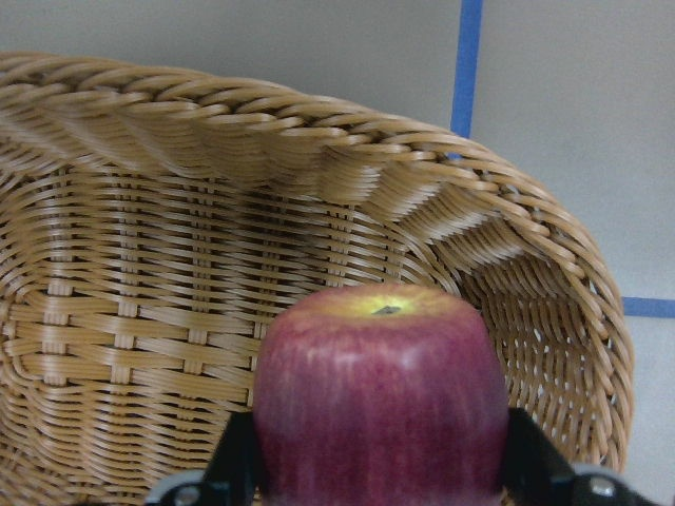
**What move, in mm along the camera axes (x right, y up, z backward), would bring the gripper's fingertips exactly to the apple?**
(-1, 19, 36)

